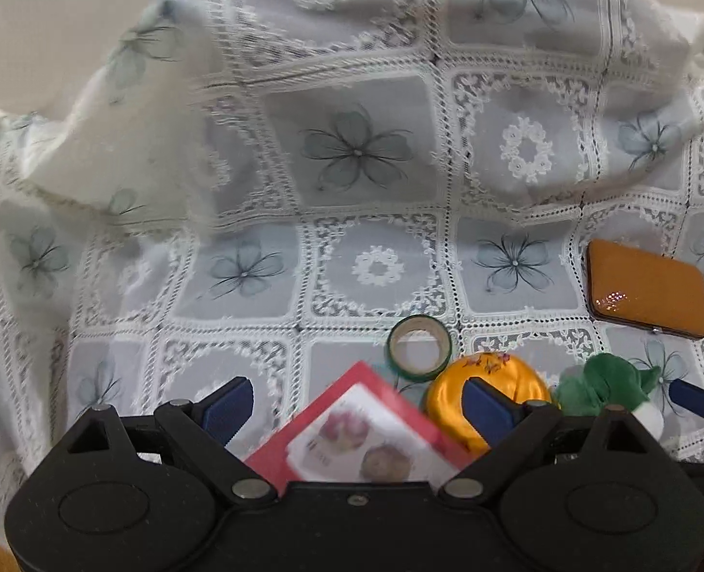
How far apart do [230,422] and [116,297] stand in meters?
0.284

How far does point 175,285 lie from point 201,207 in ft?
0.263

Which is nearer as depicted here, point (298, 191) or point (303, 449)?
point (303, 449)

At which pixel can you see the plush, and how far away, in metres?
[598, 387], 0.191 metres

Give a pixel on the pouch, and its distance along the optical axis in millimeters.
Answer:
(446, 399), 209 millimeters

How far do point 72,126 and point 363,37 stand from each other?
0.687 ft

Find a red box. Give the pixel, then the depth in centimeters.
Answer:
(356,433), 18.0 centimeters

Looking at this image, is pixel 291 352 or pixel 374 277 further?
pixel 374 277

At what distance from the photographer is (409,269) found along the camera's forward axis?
12.64 inches

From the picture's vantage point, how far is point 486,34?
17.5 centimetres

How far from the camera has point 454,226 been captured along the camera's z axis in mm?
301

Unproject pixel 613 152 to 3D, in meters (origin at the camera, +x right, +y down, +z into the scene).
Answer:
(0.205, -0.108, 0.219)

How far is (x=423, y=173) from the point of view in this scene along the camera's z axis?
0.248 m

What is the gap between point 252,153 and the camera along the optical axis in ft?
0.832

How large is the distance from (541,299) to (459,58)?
0.675ft

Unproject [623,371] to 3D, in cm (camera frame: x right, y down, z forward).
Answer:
(18.3, 5.6, 18.9)

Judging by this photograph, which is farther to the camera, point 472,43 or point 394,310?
point 394,310

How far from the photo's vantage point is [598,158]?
0.223 meters

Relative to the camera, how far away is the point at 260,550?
0.044 m

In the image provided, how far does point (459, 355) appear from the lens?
0.264 metres
